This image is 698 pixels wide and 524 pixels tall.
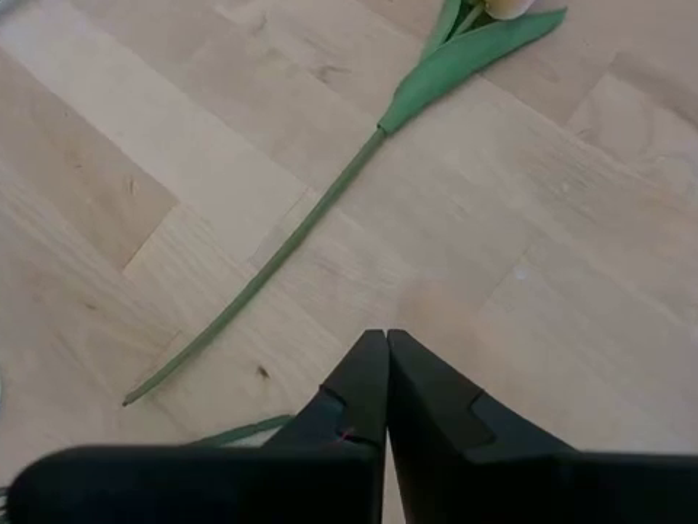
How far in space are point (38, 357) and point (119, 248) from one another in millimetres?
69

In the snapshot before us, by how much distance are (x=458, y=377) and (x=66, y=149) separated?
265 millimetres

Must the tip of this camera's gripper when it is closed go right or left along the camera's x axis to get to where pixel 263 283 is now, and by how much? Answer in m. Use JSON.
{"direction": "left", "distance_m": 0.050}

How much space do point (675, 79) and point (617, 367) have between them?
134 millimetres

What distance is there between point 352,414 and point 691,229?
20.2 cm

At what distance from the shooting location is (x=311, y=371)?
0.698 ft

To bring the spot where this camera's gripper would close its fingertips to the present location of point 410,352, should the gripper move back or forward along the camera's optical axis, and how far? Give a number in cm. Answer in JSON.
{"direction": "back", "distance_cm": 1.8}

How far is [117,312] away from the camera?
234mm

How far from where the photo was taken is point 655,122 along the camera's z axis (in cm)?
21.2

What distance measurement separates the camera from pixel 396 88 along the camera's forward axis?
235 millimetres

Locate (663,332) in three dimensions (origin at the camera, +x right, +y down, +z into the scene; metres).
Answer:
(0.130, 0.029, 0.194)

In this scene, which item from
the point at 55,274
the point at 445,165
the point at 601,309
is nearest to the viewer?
the point at 601,309

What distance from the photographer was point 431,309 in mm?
210

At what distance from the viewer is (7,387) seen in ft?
0.771

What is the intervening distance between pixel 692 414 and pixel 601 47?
0.548 ft

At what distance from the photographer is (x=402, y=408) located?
83 mm

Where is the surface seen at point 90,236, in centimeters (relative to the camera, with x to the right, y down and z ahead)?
(-13.7, -1.3, 24.5)

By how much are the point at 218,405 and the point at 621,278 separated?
18.7 cm

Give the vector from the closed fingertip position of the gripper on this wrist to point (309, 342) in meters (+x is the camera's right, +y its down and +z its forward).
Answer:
(-0.028, 0.018, 0.107)

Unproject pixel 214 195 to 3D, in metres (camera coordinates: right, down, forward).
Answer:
(-0.069, -0.034, 0.239)

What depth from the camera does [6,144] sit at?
0.874ft

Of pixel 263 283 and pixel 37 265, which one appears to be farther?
pixel 37 265

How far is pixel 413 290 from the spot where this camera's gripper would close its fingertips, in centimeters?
10.6

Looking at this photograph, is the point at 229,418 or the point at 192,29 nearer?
the point at 229,418

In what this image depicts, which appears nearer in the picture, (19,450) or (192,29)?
(19,450)

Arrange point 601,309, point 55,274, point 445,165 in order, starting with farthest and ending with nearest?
point 55,274 → point 445,165 → point 601,309

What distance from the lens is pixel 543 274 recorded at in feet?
0.676
